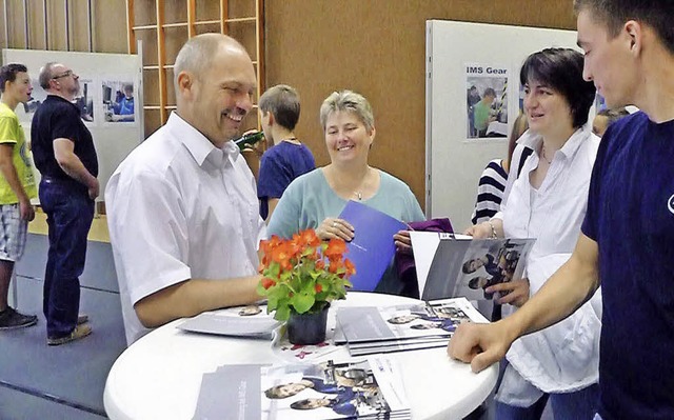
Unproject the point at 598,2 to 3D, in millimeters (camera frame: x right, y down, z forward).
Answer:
(438, -347, 1152)

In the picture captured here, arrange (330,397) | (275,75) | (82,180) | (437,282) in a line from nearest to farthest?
(330,397) < (437,282) < (82,180) < (275,75)

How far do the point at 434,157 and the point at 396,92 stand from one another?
1.33m

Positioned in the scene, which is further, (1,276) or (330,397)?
(1,276)

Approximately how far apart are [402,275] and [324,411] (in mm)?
1229

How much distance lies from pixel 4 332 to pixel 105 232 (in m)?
2.90

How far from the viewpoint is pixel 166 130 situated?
5.95 feet

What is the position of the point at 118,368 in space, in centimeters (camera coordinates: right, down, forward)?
(-42, 31, 133)

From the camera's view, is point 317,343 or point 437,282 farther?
point 437,282

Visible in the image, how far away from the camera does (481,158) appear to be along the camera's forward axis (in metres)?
4.57

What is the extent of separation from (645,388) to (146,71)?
262 inches

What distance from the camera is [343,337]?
1.45 metres

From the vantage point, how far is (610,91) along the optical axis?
45.7 inches

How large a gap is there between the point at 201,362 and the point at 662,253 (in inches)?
33.5

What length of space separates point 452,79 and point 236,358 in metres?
3.34

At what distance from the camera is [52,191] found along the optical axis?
422 cm

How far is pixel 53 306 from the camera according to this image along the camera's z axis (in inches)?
165

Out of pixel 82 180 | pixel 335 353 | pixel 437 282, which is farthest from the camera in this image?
pixel 82 180

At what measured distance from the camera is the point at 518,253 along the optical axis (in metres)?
1.82

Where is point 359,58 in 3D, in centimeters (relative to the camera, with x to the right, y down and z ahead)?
(18, -124, 561)

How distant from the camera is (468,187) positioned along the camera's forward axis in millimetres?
4477

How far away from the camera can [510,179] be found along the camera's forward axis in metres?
2.49

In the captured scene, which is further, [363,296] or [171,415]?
[363,296]
